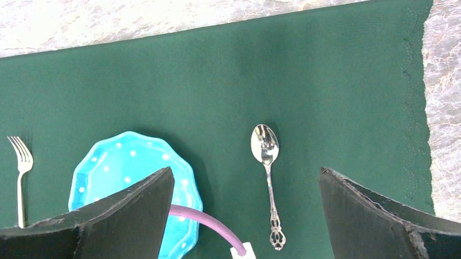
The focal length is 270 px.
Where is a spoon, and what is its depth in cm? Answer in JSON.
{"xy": [265, 142], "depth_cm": 34.0}
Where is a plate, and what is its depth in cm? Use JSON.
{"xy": [128, 156], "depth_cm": 37.5}
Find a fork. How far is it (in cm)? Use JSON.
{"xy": [24, 157], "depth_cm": 40.9}
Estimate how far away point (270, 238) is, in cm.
35.2
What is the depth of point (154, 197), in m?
0.118
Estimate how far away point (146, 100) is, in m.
0.373
